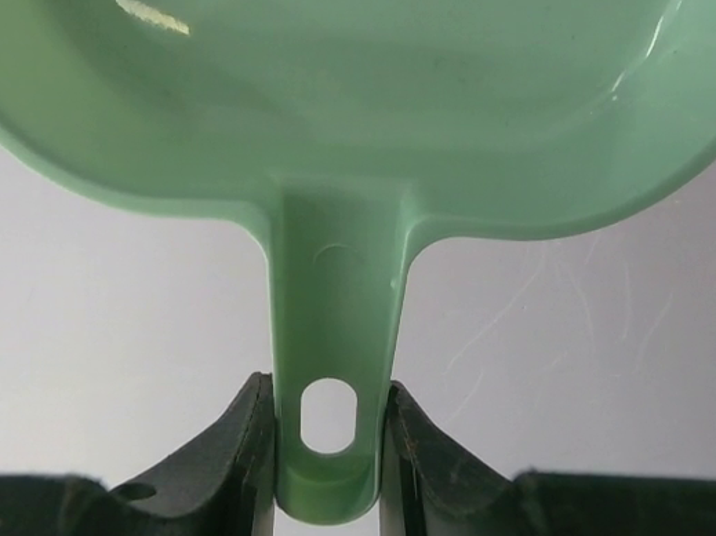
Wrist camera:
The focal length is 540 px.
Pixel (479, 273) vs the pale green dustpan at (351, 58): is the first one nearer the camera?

no

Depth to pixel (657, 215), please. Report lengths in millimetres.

389

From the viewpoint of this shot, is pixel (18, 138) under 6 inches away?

yes

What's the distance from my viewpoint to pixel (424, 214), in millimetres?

85

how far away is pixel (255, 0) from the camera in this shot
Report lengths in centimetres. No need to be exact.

9

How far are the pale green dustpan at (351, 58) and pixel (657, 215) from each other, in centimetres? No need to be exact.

37

